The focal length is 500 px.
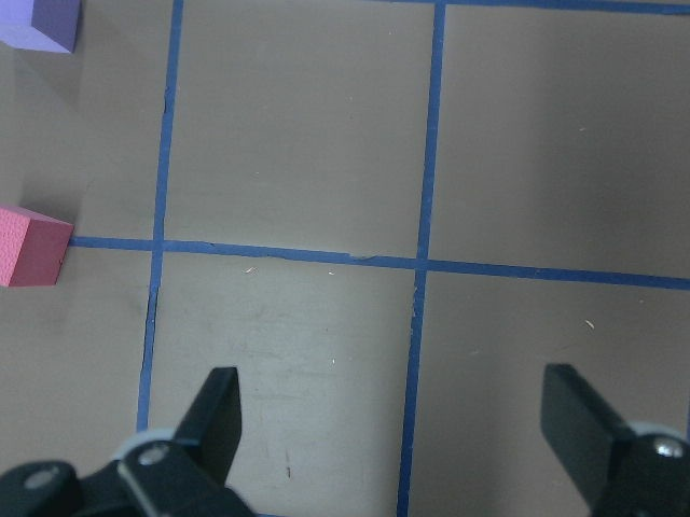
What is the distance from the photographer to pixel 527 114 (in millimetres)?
439

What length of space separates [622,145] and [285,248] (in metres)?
0.31

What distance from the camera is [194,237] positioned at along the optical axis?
1.497 ft

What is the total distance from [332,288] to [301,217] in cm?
6.9

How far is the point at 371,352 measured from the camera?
444 mm

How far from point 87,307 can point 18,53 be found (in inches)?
9.77

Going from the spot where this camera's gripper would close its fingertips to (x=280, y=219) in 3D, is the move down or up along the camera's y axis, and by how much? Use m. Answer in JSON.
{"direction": "up", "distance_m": 0.072}

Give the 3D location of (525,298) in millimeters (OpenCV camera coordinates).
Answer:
(149, 37, 436)

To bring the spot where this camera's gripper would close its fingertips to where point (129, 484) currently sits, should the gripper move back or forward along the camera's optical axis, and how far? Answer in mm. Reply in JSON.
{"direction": "back", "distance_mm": 68}

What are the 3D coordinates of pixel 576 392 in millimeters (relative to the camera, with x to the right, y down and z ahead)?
(55, 34, 125)

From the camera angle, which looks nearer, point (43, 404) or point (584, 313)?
point (584, 313)

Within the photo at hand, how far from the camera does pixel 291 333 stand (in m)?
0.45

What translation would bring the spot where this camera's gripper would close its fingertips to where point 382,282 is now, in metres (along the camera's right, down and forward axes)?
(0.014, -0.016, 0.285)

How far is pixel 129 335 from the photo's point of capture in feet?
1.50

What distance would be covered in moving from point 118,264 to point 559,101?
1.375ft

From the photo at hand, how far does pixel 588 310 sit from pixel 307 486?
0.947 feet

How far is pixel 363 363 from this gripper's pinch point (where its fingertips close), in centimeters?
29.1

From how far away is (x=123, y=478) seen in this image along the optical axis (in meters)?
0.09

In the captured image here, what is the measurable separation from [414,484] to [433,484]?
17mm

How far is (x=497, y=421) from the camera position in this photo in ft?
1.43

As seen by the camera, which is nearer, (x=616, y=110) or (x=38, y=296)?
(x=616, y=110)

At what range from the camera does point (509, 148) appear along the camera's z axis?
1.442 ft

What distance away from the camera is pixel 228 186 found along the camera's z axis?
455 millimetres

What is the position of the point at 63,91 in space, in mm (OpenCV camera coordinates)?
(-270, -154, 467)
